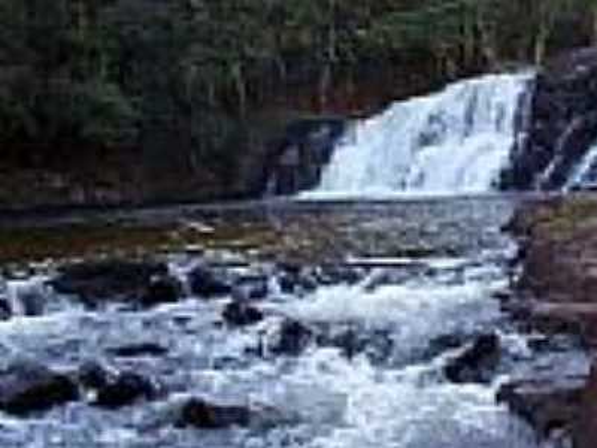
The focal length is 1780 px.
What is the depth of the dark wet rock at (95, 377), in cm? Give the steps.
Endpoints: (77, 376), (113, 376)
Actual size ~ 32.0 cm
Size in the image = 113 - 77 = 36 px
Depth = focal length * actual size / size in the image = 1780 * 32.0 / 36 = 1582.2 cm
